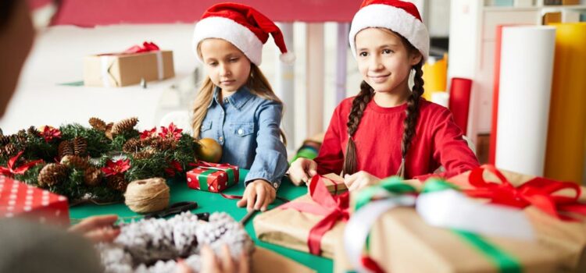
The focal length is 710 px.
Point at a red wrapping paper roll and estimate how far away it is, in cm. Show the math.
Location: (460, 101)
Endpoints: (459, 78), (464, 133)
Size in the image = √((464 - 459)² + (133 - 78)²) = 55 px
True size ≈ 20.6 cm
Distance = focal length · true size / size in the image = 710 · 20.6 / 55 = 265.9 cm
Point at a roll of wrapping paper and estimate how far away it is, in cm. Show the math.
Location: (525, 97)
Endpoints: (520, 172), (531, 26)
Size in the image = √((531 - 520)² + (172 - 26)²) = 146 px
True size ≈ 49.8 cm
Distance = focal length · true size / size in the image = 710 · 49.8 / 146 = 242.2 cm
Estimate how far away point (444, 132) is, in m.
1.409
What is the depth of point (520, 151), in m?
2.454
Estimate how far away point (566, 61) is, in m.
2.454
